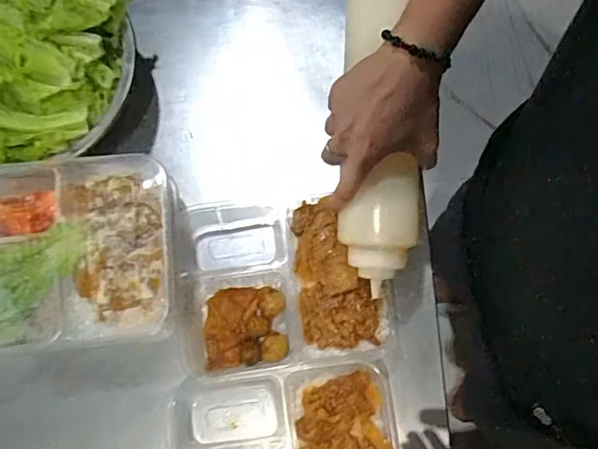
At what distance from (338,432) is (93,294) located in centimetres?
26.5

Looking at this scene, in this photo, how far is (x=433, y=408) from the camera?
0.54m

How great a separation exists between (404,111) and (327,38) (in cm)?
26.7

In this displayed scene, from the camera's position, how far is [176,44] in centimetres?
65.8

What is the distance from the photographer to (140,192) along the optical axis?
534 mm

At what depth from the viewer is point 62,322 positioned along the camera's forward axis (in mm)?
504

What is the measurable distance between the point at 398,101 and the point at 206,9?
0.35 meters

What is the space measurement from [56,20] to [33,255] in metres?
0.23

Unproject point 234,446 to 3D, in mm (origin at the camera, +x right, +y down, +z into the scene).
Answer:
(-65, 224, 533)

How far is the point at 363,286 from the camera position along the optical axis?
0.53 metres

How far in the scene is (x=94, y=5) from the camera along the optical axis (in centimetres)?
56.4

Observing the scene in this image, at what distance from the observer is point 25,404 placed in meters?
0.56

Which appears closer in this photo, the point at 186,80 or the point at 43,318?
the point at 43,318

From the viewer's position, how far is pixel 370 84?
0.43 metres

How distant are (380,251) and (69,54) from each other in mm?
370

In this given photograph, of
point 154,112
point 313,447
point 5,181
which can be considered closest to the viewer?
point 313,447

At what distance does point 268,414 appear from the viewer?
540 mm

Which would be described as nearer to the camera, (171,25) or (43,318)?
(43,318)

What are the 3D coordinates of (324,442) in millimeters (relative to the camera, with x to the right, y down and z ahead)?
(24, 210, 503)

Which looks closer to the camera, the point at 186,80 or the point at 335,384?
the point at 335,384

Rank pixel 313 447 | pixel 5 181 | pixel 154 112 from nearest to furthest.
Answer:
1. pixel 313 447
2. pixel 5 181
3. pixel 154 112

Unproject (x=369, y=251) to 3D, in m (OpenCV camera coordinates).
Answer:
(0.065, 0.025, 0.483)

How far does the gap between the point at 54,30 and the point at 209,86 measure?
0.546 feet
